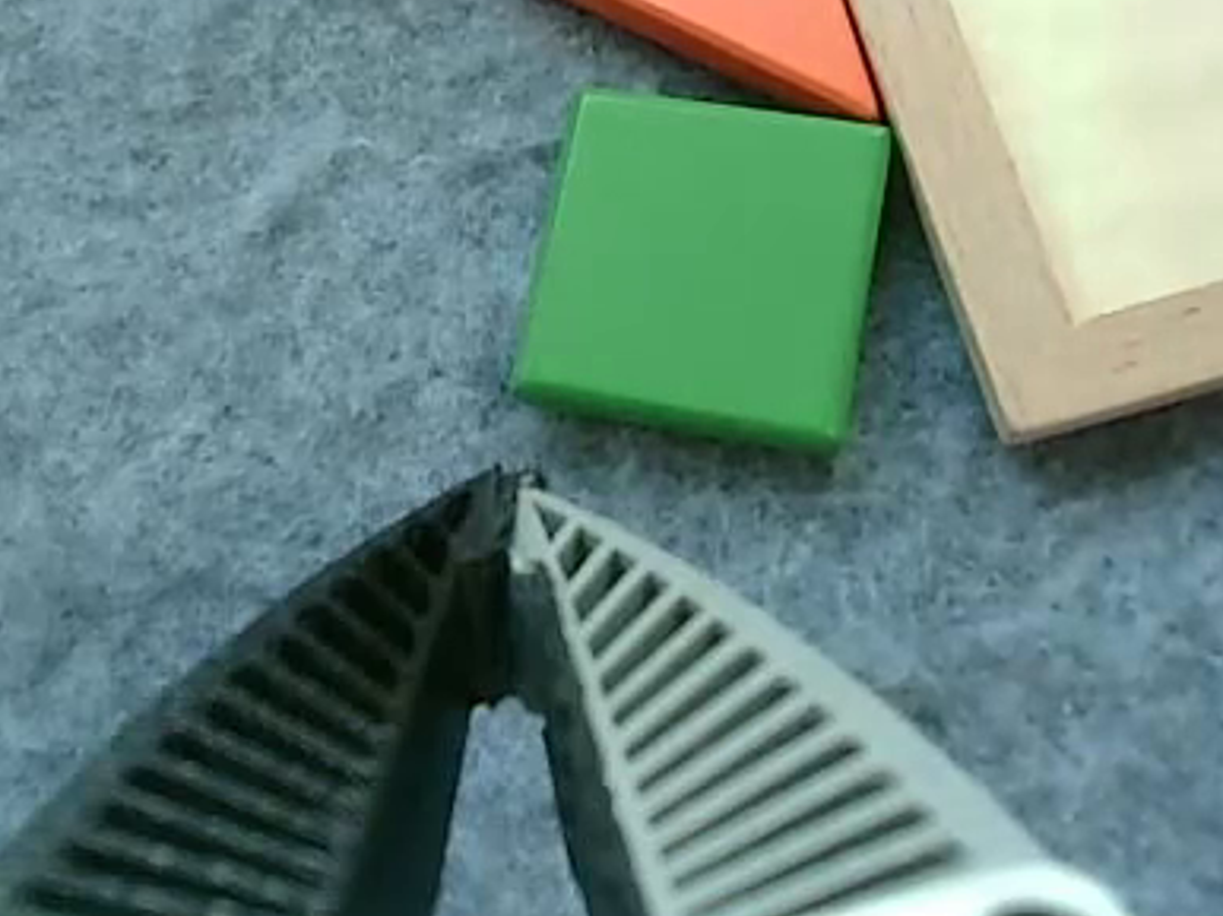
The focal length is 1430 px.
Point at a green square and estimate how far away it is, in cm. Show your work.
Pixel: (708, 248)
Edge pixels: (546, 243), (866, 290)
Span in the image = √((866 - 546)² + (290 - 243)²) = 323 px
Actual span ≈ 3.4 cm
Distance = focal length × actual span / span in the image = 1430 × 3.4 / 323 = 15.1 cm
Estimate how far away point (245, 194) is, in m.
0.172
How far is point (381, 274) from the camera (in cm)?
16.6
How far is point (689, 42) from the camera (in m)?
0.161
